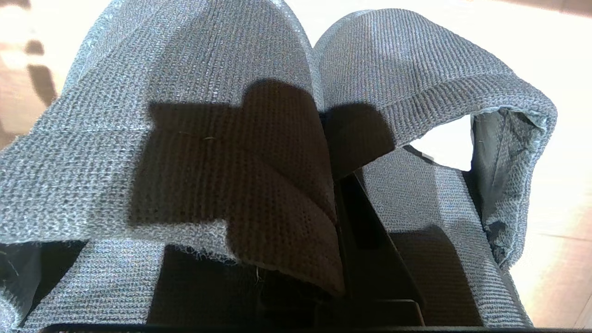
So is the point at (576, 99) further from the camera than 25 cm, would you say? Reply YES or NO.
YES.
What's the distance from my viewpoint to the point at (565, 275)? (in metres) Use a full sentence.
In camera coordinates, the point at (565, 275) has a depth of 0.512 m.
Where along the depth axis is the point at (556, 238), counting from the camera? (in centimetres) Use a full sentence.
The distance from the camera to the point at (556, 238) is 48.7 cm.
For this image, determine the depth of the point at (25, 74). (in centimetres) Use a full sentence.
The camera sees the point at (25, 74) at a depth of 42.6 cm.
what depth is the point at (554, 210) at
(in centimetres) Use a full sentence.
The camera is separated from the point at (554, 210) by 47.0 cm.
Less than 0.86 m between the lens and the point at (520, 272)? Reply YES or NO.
YES.
